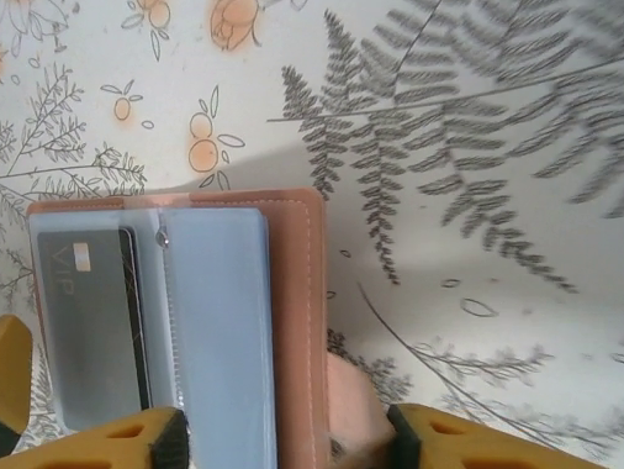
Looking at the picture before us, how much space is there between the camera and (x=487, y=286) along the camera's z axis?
128 mm

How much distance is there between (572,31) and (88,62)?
16.5 centimetres

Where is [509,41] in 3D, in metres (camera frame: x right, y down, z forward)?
(0.047, -0.046, 0.119)

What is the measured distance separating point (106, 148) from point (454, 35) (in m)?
0.134

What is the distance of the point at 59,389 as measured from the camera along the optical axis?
20.6 cm

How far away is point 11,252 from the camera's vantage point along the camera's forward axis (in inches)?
9.03

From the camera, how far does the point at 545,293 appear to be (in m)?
0.122

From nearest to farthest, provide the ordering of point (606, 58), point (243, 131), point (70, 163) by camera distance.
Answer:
point (606, 58) → point (243, 131) → point (70, 163)

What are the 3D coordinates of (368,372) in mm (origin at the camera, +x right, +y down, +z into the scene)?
(17, 42, 146)

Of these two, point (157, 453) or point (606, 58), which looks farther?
point (606, 58)

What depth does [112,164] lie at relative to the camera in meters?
0.188

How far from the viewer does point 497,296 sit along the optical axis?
5.00 inches

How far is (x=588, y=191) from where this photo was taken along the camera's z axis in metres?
0.115

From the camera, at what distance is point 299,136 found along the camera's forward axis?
14.8 centimetres

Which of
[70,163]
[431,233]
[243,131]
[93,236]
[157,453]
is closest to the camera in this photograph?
[157,453]

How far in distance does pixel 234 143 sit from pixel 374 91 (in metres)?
0.049

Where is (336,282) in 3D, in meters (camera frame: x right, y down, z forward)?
(0.007, 0.015, 0.148)

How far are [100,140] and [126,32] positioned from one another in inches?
1.65

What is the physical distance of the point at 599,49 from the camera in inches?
4.37

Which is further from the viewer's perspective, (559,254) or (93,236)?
(93,236)

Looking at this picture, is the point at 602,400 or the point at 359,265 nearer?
the point at 602,400

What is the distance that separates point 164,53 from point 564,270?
5.57 inches
